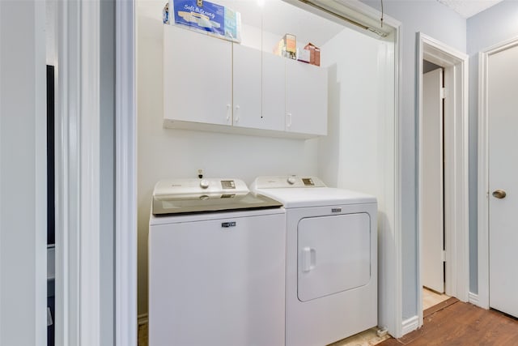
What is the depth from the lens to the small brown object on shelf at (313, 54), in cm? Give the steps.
Edge pixels: (310, 42), (318, 66)
Physical span parallel to the image plane ≈ 23.2 cm
Apparent span = √((318 - 310)² + (66 - 42)²) = 25 px
Focal length ≈ 220 px
Depth = focal length · physical span / apparent span = 220 · 23.2 / 25 = 204.2 cm
